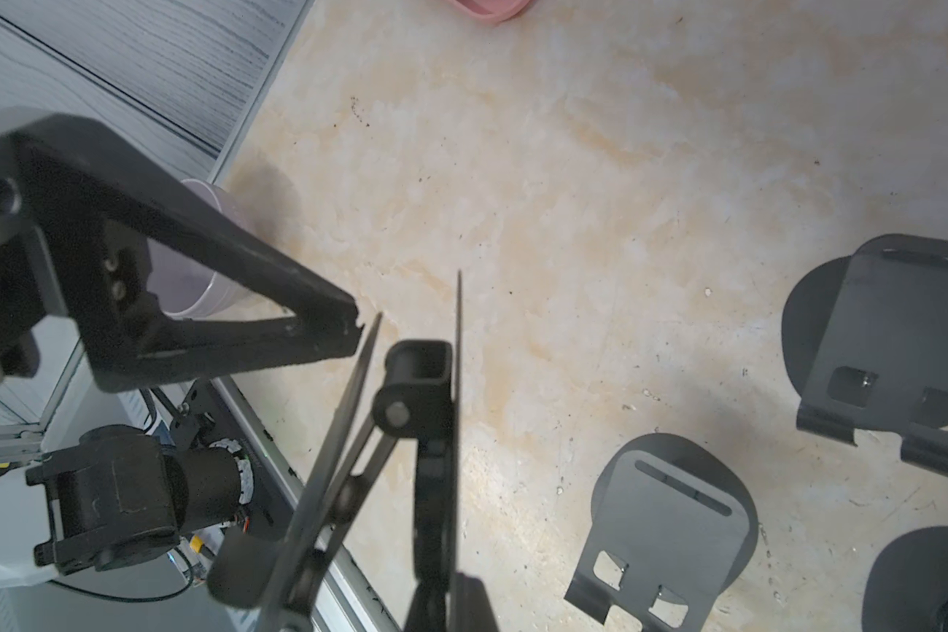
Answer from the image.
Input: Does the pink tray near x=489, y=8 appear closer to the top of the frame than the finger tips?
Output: Yes.
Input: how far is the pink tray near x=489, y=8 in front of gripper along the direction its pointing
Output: Approximately 357 mm.
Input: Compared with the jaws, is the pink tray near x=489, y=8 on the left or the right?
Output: Right.
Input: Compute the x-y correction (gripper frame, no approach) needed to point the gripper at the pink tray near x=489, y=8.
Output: 23 mm to the right, 113 mm up.
